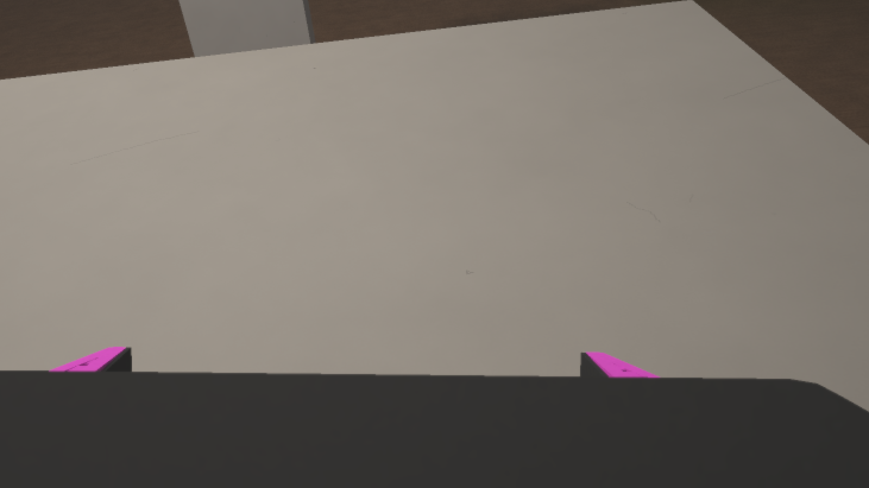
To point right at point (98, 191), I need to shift 13.7 cm left and 2.2 cm up.
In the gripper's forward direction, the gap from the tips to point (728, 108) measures 18.8 cm.
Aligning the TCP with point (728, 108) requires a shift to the right.
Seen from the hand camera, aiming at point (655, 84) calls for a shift up.
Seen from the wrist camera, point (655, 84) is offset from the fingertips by 15.9 cm right.
